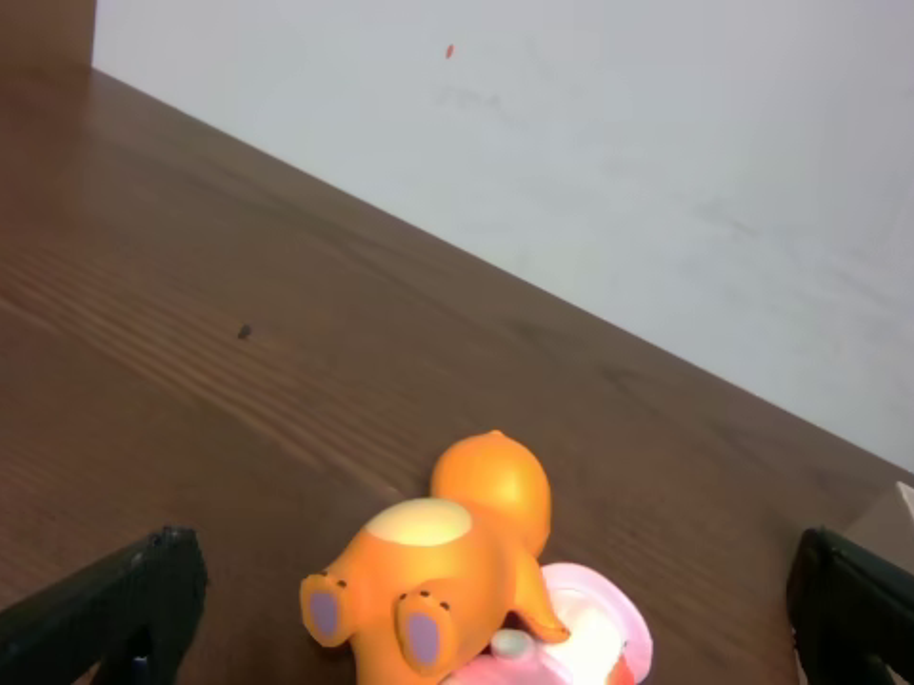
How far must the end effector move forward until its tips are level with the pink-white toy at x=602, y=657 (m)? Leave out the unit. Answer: 0.089
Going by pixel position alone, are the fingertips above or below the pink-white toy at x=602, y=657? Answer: above
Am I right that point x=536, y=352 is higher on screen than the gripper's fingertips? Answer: yes
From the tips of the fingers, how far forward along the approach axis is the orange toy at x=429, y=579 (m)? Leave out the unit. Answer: 0.084
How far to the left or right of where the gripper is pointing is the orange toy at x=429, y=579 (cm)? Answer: left: 1.9
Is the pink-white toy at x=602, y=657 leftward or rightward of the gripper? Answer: right
